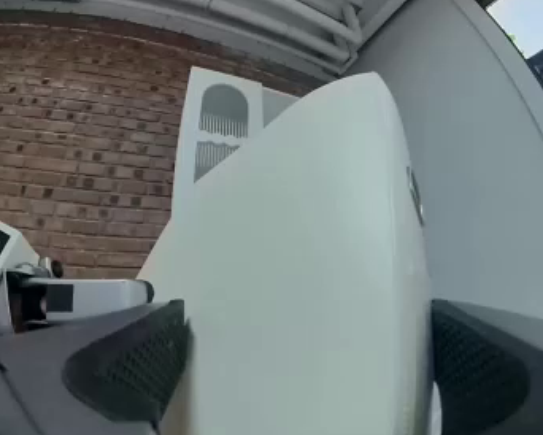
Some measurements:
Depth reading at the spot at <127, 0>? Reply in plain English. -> From the viewpoint of this photo, the spot at <127, 0> is 975 mm away.
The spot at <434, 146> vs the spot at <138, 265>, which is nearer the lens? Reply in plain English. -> The nearer to the camera, of the spot at <434, 146> and the spot at <138, 265>, is the spot at <138, 265>.
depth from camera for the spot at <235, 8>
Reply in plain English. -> The distance from the camera to the spot at <235, 8> is 1095 mm.
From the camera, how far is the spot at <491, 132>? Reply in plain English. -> The estimated depth of the spot at <491, 132> from the camera is 766 mm.
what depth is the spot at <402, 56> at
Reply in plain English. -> Looking through the camera, the spot at <402, 56> is about 1191 mm away.
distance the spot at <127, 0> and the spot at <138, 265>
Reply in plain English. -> The spot at <138, 265> lies at a distance from the spot at <127, 0> of about 1448 mm.
